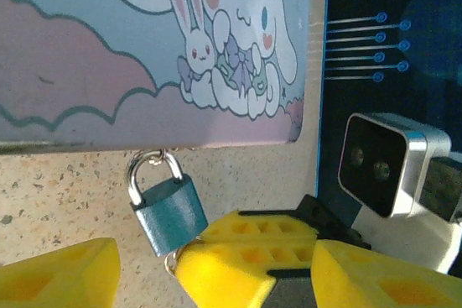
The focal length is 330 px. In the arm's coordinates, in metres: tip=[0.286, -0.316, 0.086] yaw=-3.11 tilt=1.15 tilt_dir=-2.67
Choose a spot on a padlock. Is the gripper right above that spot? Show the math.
Padlock: at (168, 212)
Where the gripper would land: (45, 216)
Gap right in the image ≈ 0.017 m
Gap up in the image ≈ 0.004 m
Image right, in the arm's axes = (cos(yaw), sin(yaw)) = (cos(-3.11), sin(-3.11)) = (-1.000, -0.032)
Image up, in the arm's axes = (-sin(yaw), cos(yaw)) = (0.032, -1.000)
Move = gap right × image right + gap up × image up = 0.017 × (-1.000, -0.032) + 0.004 × (0.032, -1.000) = (-0.017, -0.005) m
New position = tip + move = (0.286, -0.316) + (-0.017, -0.005) = (0.269, -0.321) m
Length of the move = √((-0.017)² + (-0.005)²) = 0.018 m
Lined up (within 0.02 m)? 0.018 < 0.02, so yes
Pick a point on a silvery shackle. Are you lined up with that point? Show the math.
Silvery shackle: at (146, 175)
Where the gripper would land: (45, 216)
Gap right in the image ≈ 0.060 m
Gap up in the image ≈ 0.006 m
Image right, in the arm's axes = (cos(yaw), sin(yaw)) = (cos(-3.11), sin(-3.11)) = (-1.000, -0.032)
Image up, in the arm's axes = (-sin(yaw), cos(yaw)) = (0.032, -1.000)
Move = gap right × image right + gap up × image up = 0.060 × (-1.000, -0.032) + 0.006 × (0.032, -1.000) = (-0.060, -0.008) m
New position = tip + move = (0.286, -0.316) + (-0.060, -0.008) = (0.226, -0.324) m
Length of the move = √((-0.060)² + (-0.008)²) = 0.061 m
Lined up (within 0.02 m)? 0.061 ≥ 0.02, so no
